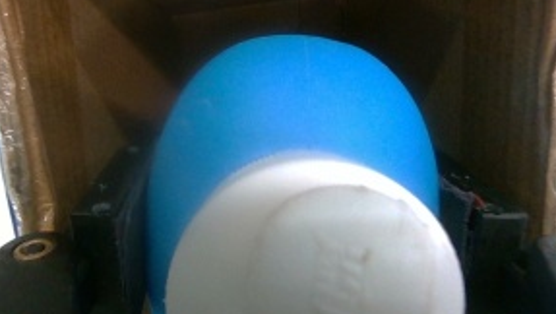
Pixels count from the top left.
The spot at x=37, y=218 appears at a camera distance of 6.6 centimeters.
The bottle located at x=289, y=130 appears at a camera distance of 7.0 centimeters.
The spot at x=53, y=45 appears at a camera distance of 8.3 centimeters.
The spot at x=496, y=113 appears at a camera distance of 9.1 centimeters.
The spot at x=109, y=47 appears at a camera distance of 9.8 centimeters.
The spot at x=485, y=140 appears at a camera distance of 8.0 centimeters.
